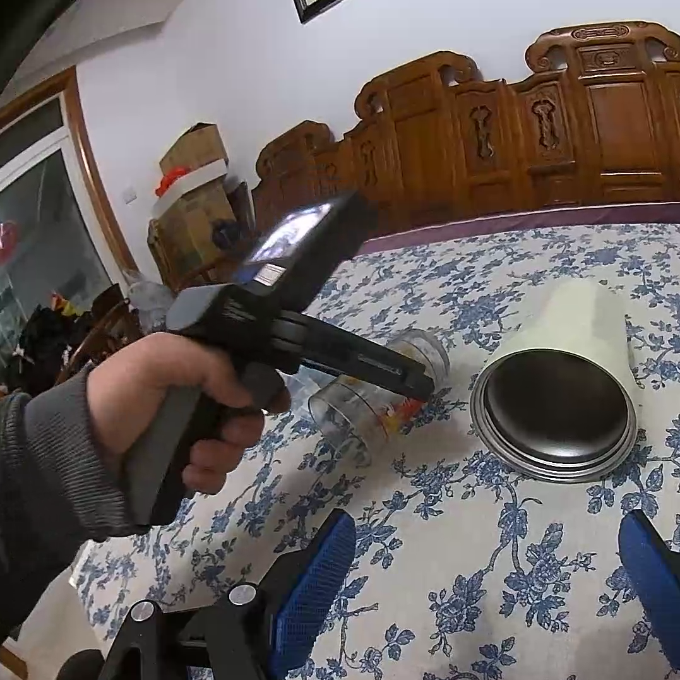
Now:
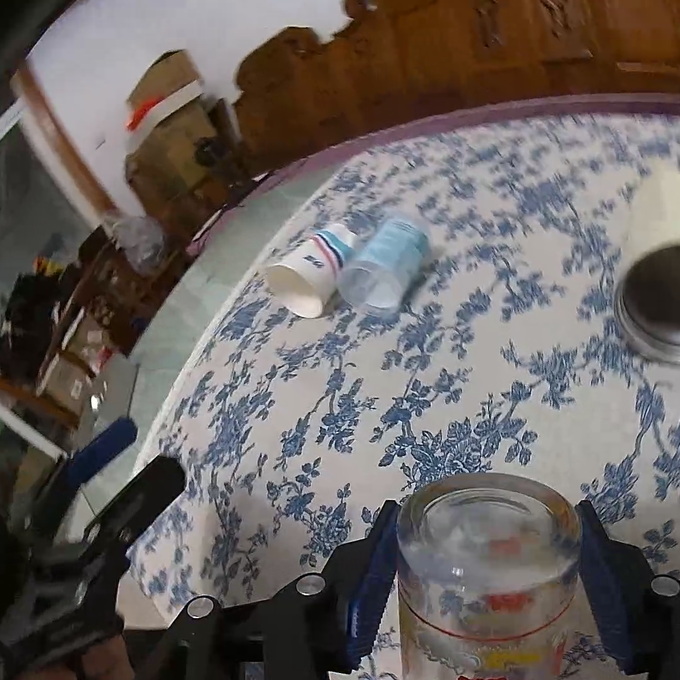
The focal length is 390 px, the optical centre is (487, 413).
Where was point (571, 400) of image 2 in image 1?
[440, 512]
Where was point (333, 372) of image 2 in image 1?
[263, 466]
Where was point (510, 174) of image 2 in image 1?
[457, 289]
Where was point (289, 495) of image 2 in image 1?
[207, 564]
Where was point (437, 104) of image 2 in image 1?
[433, 214]
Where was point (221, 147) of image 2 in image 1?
[236, 232]
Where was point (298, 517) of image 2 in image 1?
[209, 583]
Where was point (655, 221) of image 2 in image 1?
[525, 331]
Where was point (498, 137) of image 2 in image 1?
[461, 251]
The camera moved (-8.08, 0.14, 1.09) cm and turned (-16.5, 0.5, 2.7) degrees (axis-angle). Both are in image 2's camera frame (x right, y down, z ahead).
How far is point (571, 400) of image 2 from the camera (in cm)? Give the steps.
Same point in image 1: (440, 512)
Lens distortion: small
With the camera's turn undone = (440, 512) rotated by (16.5, -0.5, -2.7) degrees = (440, 400)
Shift in x = 440 - 571 = -131 px
Pixels from centre = 440 - 487 = -47 px
Depth = (focal length · move right - pixels from centre · move ahead) / shift = (390 · (-8.08) - (-47) · 1.09) / (-131) = (-3151.2 - (-51.23)) / (-131) = -3099.97 / (-131) = 23.7 cm
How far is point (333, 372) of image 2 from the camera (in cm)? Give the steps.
Same point in image 1: (263, 466)
Lens distortion: too large to triangulate
Depth ≈ 30.2 cm
